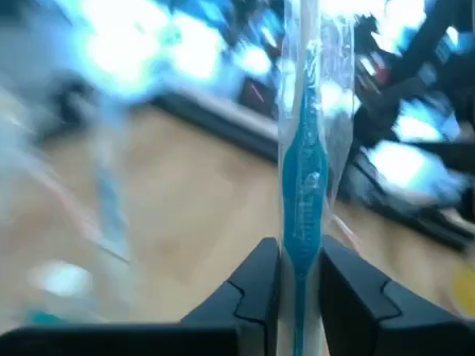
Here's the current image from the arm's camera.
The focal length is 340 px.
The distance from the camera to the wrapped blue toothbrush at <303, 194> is 0.089 m.
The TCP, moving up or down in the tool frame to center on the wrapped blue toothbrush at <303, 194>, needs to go 0.023 m up.
